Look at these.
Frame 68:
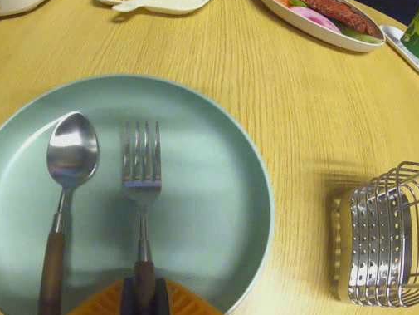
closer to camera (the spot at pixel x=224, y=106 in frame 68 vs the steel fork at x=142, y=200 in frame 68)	steel fork at x=142, y=200 in frame 68
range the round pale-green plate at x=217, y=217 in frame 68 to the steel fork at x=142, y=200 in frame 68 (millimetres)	50
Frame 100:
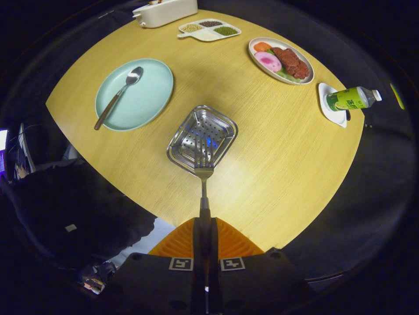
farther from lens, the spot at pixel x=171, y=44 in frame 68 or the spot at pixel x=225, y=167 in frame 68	spot at pixel x=171, y=44 in frame 68
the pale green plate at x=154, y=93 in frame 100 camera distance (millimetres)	277
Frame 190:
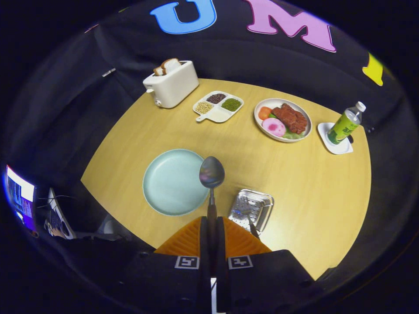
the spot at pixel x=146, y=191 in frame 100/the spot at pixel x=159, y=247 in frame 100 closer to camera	spot at pixel x=159, y=247 in frame 100
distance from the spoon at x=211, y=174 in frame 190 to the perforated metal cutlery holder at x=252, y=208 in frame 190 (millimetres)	189
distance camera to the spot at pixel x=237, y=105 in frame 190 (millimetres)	489
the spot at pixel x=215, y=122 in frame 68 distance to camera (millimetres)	195
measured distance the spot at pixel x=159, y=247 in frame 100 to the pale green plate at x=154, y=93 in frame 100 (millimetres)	321
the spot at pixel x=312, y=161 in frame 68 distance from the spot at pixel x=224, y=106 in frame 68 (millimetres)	89
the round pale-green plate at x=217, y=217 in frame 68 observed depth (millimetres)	172
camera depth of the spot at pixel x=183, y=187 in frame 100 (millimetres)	304
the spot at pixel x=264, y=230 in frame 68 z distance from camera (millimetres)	155
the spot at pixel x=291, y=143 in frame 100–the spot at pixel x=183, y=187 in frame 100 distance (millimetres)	275
